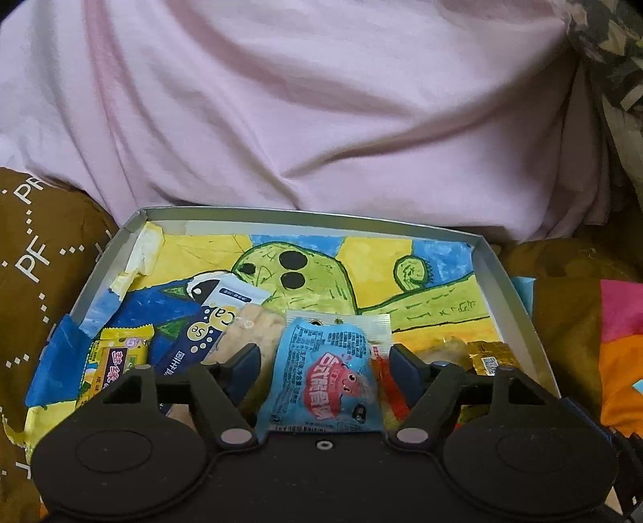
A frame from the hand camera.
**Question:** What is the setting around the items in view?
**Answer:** They are surrounded by soft fabrics, some plain and some patterned, as on a bed or sofa.

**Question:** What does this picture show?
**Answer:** A black gripper is held over a shallow painted tray of wrapped snacks, with pale pink fabric behind it and brown patterned fabric at the sides.

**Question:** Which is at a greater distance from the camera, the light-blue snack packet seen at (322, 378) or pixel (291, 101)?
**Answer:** pixel (291, 101)

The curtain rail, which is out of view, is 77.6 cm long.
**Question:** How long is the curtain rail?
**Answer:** The curtain rail is 77.6 cm long.

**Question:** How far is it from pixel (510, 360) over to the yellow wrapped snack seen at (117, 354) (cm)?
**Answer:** around 26.8 centimeters

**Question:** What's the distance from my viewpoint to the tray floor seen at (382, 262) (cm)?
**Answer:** around 27.3 centimeters

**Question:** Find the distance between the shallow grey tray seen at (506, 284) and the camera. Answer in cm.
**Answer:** around 23.6 centimeters

